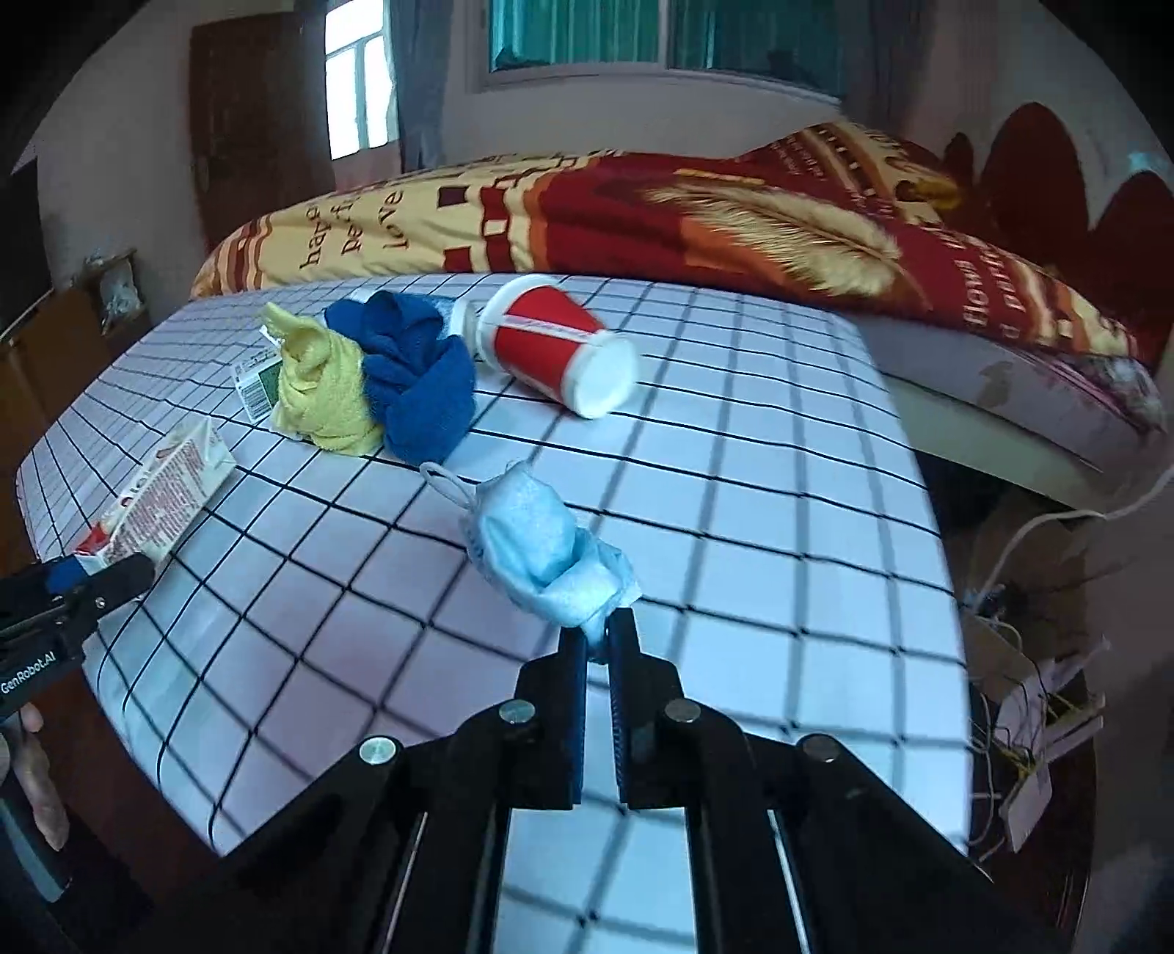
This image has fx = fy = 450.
1. Locate the red-and-yellow quilt and estimate the distance from the camera (inches).
x=661, y=213, 16.2 in
2. Give a pixel on a red paper cup, and its distance along the optical axis in inches.
x=555, y=349, 8.7 in
3. Find a crumpled light-blue face mask and give the pixel.
x=547, y=551
